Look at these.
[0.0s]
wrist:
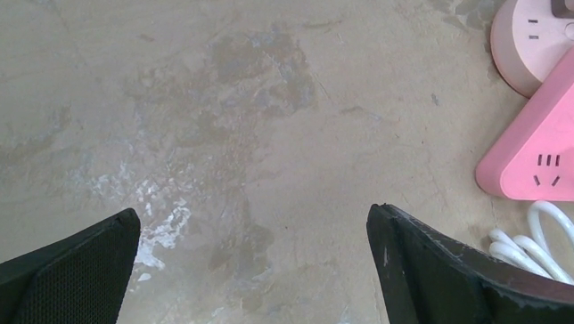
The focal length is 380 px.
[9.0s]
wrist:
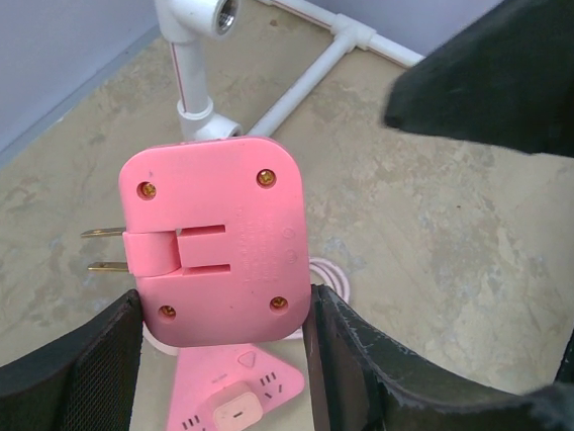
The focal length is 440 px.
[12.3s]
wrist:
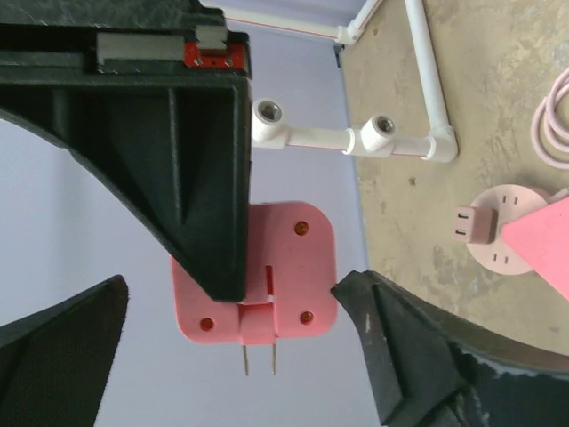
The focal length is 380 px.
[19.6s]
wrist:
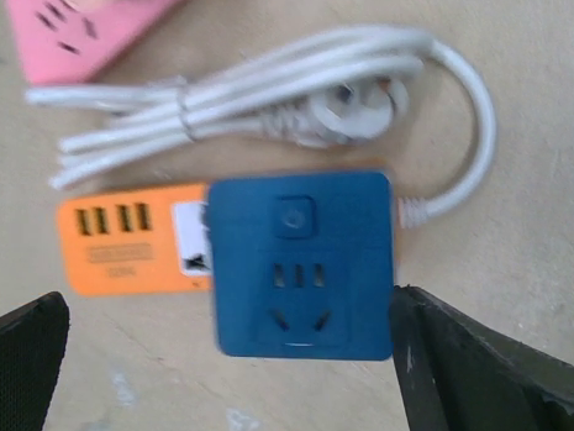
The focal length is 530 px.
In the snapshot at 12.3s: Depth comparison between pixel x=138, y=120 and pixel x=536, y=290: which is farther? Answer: pixel x=536, y=290
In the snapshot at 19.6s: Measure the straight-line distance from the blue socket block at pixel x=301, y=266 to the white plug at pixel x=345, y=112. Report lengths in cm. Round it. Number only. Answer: 7
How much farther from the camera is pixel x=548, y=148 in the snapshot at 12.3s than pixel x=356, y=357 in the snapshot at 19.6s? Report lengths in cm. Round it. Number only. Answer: 26
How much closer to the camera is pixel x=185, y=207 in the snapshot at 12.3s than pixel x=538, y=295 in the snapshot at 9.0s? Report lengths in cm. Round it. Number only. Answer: 40
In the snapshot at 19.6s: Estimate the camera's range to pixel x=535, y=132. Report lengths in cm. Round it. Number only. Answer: 23
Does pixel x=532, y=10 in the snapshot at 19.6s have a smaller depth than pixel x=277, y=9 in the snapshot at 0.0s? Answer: yep
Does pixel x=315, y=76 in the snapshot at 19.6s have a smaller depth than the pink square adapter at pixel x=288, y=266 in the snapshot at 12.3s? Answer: nope
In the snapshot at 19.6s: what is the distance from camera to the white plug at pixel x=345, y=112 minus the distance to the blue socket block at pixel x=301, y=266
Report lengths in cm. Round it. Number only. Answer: 4
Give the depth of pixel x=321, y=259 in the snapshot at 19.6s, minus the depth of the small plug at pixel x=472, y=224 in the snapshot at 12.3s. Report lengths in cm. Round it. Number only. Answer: -25
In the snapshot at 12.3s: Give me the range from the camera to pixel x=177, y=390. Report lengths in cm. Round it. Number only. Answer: 60
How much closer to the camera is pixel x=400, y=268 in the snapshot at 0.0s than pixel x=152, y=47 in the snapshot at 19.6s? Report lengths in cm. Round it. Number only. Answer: 13
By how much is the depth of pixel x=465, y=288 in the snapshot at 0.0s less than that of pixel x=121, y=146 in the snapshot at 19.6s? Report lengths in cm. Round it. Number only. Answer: 15
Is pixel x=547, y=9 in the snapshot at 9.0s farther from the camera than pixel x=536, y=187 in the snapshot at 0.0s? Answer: nope
